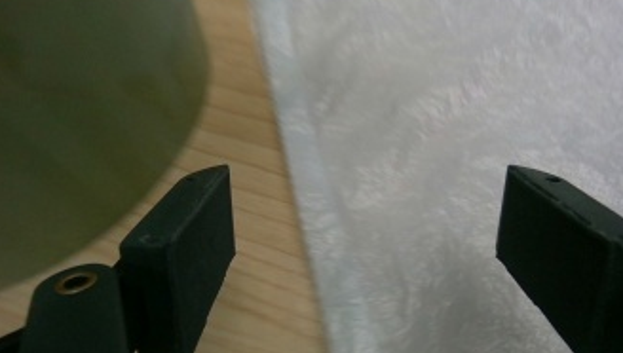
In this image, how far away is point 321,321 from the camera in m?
0.119

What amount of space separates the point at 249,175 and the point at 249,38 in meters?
0.073

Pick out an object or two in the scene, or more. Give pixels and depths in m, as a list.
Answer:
- towel (498, 84): 0.155 m
- bucket (42, 103): 0.108 m

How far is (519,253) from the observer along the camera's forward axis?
3.47 inches

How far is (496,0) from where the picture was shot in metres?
0.180

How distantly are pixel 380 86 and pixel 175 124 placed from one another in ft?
0.259

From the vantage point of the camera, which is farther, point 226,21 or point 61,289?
point 226,21

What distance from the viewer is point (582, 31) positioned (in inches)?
6.45

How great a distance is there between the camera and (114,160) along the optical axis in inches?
5.25

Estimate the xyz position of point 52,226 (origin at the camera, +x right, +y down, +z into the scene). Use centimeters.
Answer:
(-7.9, 1.5, 13.0)

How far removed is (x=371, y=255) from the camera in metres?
0.127

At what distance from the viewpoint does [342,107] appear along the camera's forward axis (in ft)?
0.522

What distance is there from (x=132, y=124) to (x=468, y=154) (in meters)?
0.112

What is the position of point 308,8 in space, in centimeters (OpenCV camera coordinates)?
(-0.1, -7.9, 19.2)

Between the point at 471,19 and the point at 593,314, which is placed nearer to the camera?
the point at 593,314

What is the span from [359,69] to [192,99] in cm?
6.7

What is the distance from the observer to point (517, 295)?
0.378 feet

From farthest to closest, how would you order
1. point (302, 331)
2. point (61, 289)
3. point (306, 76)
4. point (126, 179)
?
point (306, 76), point (126, 179), point (302, 331), point (61, 289)
